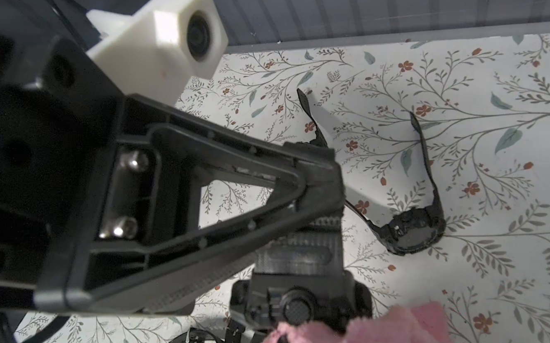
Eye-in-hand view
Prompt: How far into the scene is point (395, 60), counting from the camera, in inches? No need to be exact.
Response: 15 inches

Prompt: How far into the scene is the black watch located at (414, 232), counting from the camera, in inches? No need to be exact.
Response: 9 inches

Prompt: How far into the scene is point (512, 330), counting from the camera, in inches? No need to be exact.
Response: 8 inches

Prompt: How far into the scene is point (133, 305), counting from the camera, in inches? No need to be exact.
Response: 4 inches

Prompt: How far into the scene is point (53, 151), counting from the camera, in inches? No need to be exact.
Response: 3 inches

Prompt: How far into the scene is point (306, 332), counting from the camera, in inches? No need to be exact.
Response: 3 inches

